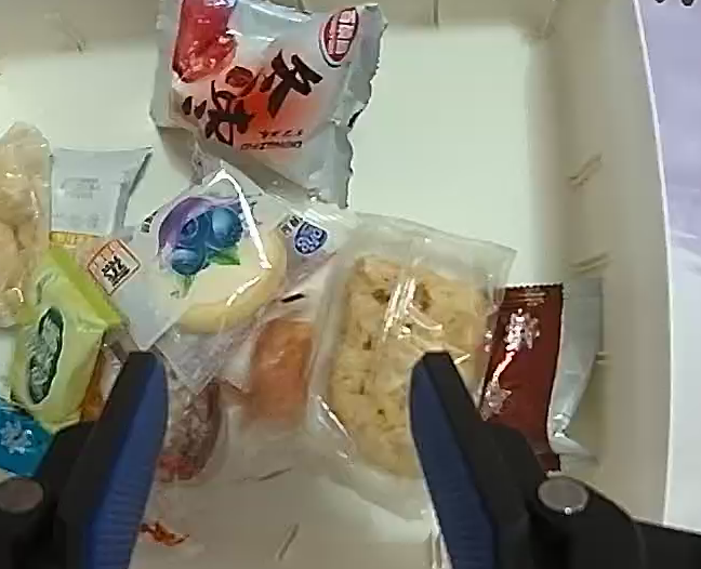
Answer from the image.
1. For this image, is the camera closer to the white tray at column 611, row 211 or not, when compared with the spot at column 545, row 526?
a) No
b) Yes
a
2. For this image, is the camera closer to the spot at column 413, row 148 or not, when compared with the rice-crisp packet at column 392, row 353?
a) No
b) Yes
a
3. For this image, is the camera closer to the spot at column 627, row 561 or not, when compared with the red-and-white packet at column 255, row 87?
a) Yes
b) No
a
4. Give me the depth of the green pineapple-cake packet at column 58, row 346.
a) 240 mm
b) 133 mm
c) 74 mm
a
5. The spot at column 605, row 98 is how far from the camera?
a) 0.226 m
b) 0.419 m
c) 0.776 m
a
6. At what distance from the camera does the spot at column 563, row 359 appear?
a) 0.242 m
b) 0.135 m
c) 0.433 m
a
